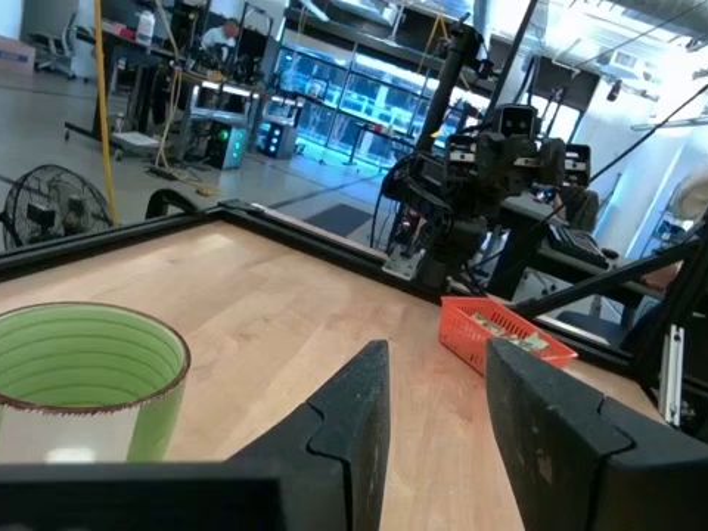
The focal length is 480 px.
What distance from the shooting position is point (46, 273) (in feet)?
1.59

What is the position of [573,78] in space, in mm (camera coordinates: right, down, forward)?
(2084, -1775, 4382)

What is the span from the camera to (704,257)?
666 mm

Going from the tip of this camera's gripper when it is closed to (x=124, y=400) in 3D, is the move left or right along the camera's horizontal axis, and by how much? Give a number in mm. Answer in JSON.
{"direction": "left", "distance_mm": 137}

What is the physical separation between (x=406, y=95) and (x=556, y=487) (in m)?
4.96

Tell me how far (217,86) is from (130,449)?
4487 mm

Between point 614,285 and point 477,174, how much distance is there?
314 millimetres

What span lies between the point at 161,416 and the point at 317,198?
4230mm

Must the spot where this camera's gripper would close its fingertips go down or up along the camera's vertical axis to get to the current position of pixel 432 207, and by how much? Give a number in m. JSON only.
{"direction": "up", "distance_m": 0.113}

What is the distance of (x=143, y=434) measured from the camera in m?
0.21

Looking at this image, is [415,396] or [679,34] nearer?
[415,396]

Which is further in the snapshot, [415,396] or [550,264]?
[550,264]

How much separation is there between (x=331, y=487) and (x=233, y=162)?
15.457ft

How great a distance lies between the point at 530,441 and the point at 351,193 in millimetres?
4738

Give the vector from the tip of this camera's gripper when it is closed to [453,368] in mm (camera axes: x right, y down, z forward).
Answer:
(101, 103, 455)

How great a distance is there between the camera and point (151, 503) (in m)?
0.04

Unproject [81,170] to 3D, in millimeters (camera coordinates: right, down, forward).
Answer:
(-1966, -690, 3605)

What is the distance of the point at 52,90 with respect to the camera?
5.54 m

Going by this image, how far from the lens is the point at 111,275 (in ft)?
1.71

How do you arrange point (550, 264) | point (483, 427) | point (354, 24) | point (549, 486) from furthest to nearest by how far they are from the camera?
point (354, 24) → point (550, 264) → point (483, 427) → point (549, 486)

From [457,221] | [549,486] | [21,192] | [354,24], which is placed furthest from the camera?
[354,24]

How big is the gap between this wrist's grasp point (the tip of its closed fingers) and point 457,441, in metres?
0.35

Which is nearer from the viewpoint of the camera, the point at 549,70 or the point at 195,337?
the point at 195,337

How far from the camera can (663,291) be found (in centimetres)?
75.8

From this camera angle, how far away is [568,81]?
4.35 metres

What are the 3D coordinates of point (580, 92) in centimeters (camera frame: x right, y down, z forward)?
(218.6, -167.3, 444.0)

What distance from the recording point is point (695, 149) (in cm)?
400.6
